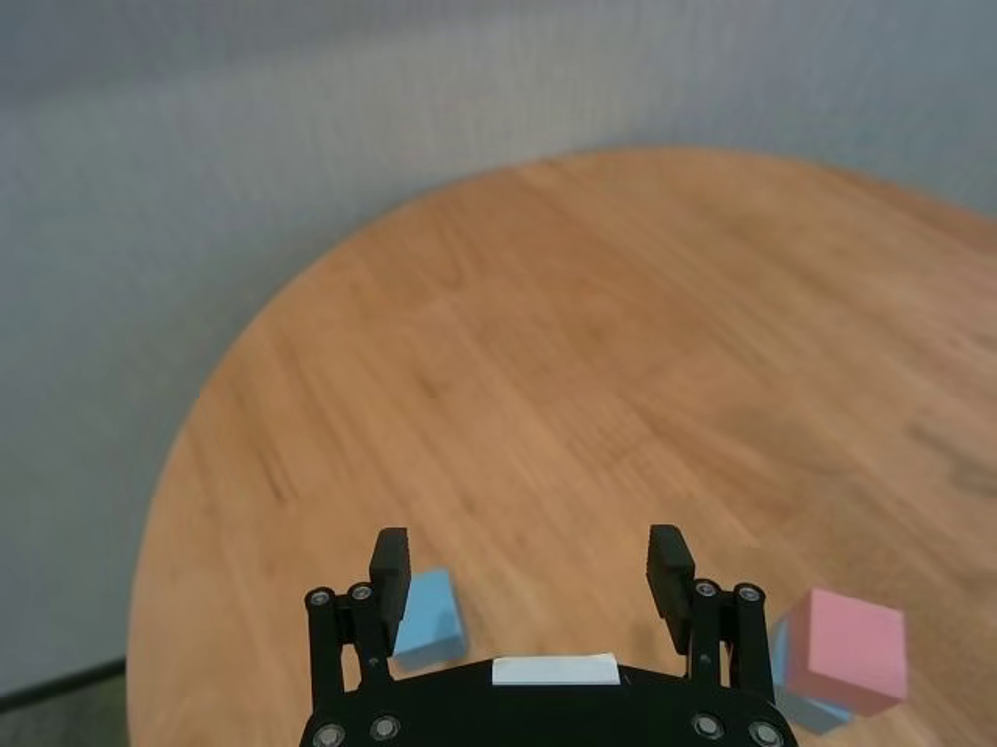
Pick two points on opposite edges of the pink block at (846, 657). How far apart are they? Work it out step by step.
Physical size ≈ 3.7 cm
Edge pixels: (834, 702), (862, 601)
Size in the image = √((862 − 834)² + (702 − 601)²) = 105 px
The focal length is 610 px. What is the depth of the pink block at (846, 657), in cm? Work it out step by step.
Depth = focal length × physical size / size in the image = 610 × 3.7 / 105 = 21.5 cm
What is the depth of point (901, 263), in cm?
40.6
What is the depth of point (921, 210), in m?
0.438
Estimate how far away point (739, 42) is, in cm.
48.9
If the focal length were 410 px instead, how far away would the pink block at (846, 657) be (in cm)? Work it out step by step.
Depth = focal length × physical size / size in the image = 410 × 3.7 / 105 = 14.4 cm
